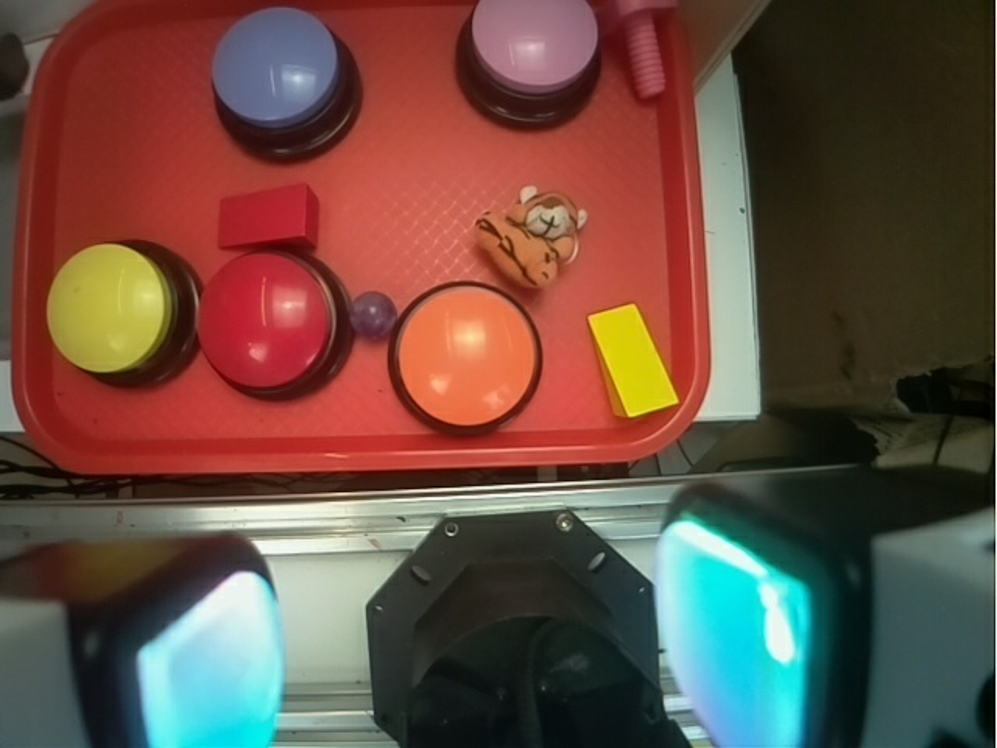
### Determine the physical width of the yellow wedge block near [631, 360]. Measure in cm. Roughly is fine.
3 centimeters

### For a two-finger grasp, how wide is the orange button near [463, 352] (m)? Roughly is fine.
0.08 meters

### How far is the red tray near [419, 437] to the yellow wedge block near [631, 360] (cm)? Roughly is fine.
13 centimeters

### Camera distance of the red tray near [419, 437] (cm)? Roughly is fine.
30 centimeters

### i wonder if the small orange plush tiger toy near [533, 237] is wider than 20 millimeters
yes

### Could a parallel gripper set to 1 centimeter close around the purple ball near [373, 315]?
no

